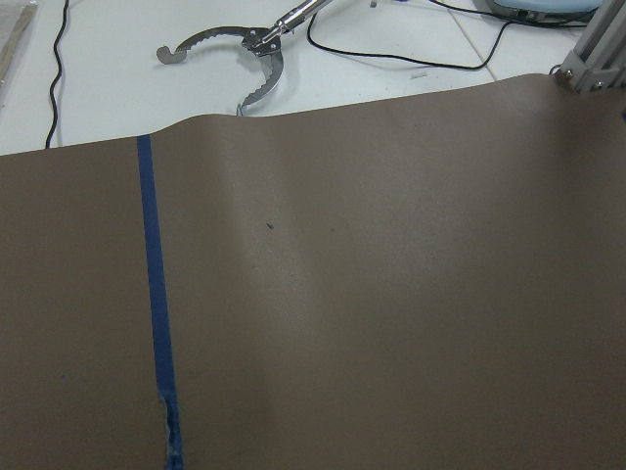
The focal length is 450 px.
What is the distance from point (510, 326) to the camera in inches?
11.33

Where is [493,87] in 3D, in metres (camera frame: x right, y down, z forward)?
(0.159, -0.132, 0.402)

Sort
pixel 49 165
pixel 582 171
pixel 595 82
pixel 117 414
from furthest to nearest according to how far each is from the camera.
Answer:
pixel 595 82 > pixel 582 171 > pixel 49 165 > pixel 117 414

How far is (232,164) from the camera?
13.55 inches

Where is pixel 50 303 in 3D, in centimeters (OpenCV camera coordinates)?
(-16.3, 4.0, 28.1)

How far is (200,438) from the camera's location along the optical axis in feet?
0.81

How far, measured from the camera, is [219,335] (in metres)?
0.28

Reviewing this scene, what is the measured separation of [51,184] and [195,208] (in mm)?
106

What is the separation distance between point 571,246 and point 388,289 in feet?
0.45

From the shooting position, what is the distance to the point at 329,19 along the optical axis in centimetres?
61.9

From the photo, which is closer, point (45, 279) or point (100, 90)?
point (45, 279)

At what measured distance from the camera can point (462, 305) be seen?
29.4 centimetres

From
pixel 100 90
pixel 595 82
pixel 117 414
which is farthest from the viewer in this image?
pixel 100 90

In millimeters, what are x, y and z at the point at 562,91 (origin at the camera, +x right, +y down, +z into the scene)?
(222, -130, 404)

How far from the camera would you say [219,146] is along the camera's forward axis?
1.155 feet

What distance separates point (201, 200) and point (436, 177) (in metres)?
0.18

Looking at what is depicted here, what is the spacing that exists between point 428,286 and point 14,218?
28.5 centimetres

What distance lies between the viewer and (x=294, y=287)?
29.5cm

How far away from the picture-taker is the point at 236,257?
0.30m

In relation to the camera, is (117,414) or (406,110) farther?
(406,110)

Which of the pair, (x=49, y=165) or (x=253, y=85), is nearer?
(x=49, y=165)

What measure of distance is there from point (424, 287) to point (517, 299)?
0.06m

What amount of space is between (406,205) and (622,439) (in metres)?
0.19
